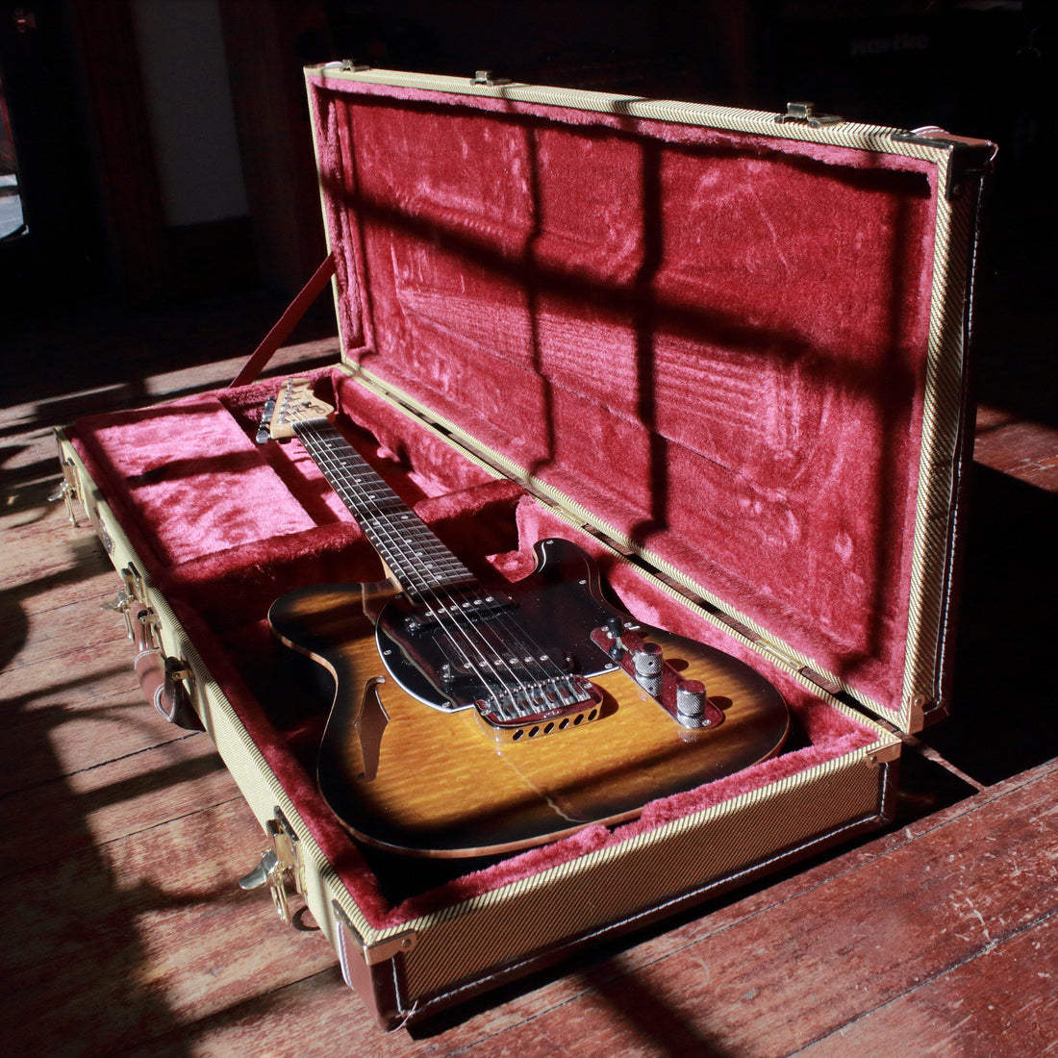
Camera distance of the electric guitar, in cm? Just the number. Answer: 116.3
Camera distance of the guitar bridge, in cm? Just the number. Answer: 113.0
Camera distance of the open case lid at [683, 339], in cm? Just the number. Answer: 127.4
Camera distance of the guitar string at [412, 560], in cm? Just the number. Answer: 134.8
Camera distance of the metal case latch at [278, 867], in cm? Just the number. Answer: 108.7
